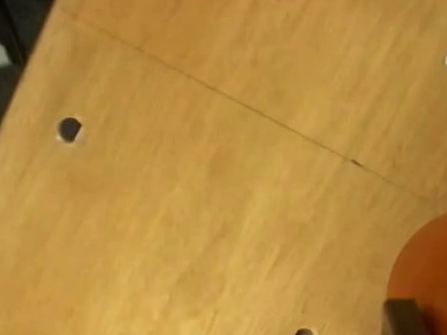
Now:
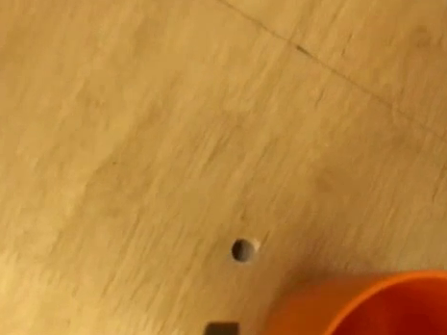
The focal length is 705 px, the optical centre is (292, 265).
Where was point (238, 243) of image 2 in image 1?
[300, 332]
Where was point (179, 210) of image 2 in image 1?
[248, 308]
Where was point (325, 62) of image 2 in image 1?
[377, 172]
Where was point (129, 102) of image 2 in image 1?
[204, 221]
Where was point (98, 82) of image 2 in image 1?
[178, 206]
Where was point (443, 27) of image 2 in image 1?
out of view
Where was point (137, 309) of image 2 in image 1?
out of view
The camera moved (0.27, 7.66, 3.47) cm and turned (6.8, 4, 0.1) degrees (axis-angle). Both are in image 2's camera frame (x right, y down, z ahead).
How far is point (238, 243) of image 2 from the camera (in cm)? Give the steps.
Same point in image 1: (300, 332)
Lens distortion: small
Corrected for the turn = (300, 332) rotated by (-6.8, -4, -0.1) degrees = (251, 418)
Disparity in y = 418 − 243 = 175 px
Pixels from centre = 418 − 265 = 153 px
Depth = (focal length × move down − pixels from centre × move ahead) ÷ disparity = (705 × 7.66 − 153 × 3.47) ÷ 175 = (5400.3 − 530.91) ÷ 175 = 4869.39 ÷ 175 = 27.8 cm
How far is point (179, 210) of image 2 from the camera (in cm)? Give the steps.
Same point in image 1: (248, 308)
Lens distortion: small
Corrected for the turn = (248, 308) rotated by (-6.8, -4, -0.1) degrees = (197, 394)
Disparity in y = 394 − 210 = 184 px
Pixels from centre = 394 − 265 = 129 px
Depth = (focal length × move down − pixels from centre × move ahead) ÷ disparity = (705 × 7.66 − 129 × 3.47) ÷ 184 = (5400.3 − 447.63) ÷ 184 = 4952.67 ÷ 184 = 26.9 cm
